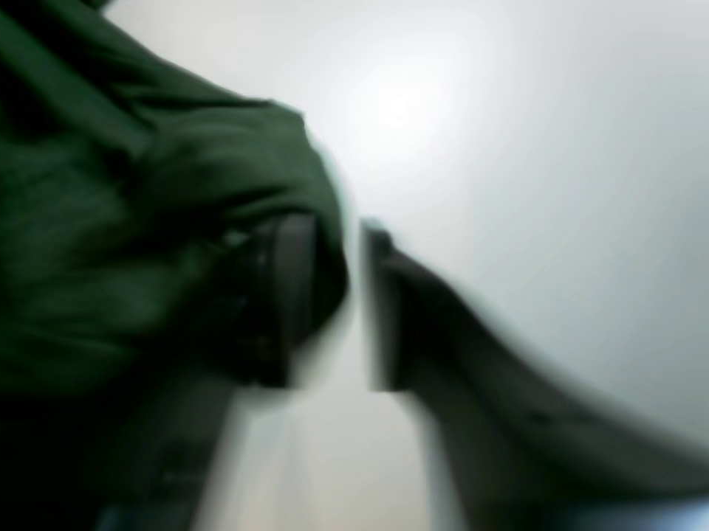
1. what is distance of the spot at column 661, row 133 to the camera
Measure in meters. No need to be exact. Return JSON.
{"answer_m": 0.34}
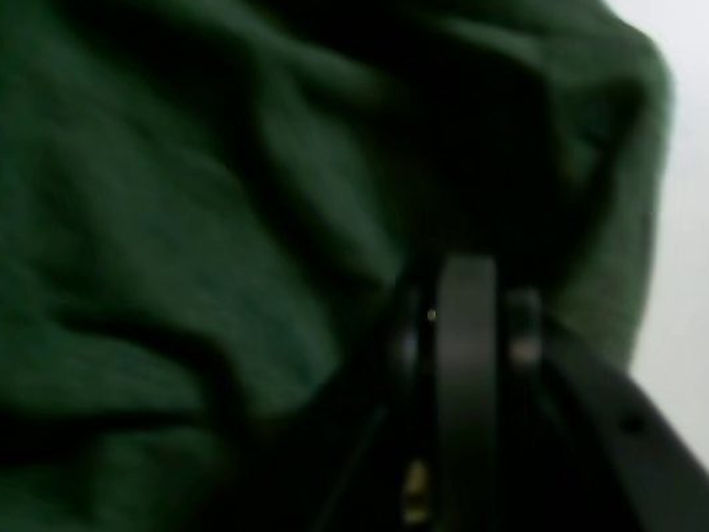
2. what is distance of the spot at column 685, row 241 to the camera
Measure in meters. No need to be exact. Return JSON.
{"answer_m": 0.15}
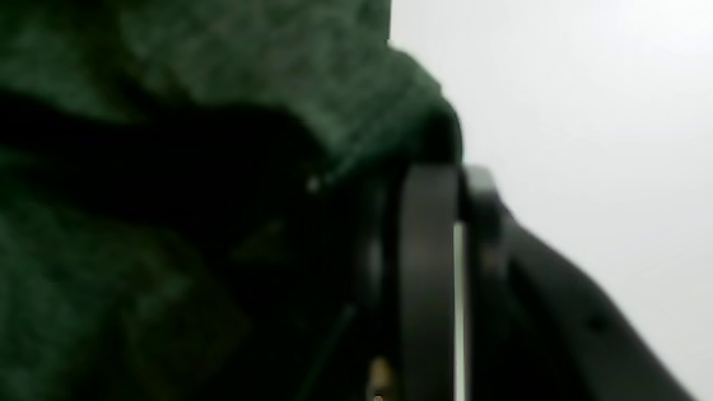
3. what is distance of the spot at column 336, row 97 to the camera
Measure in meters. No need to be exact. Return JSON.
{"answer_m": 0.11}
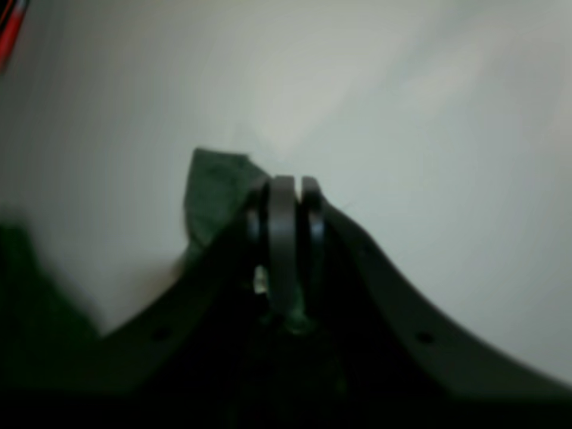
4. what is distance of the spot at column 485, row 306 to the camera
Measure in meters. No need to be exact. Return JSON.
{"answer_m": 0.10}
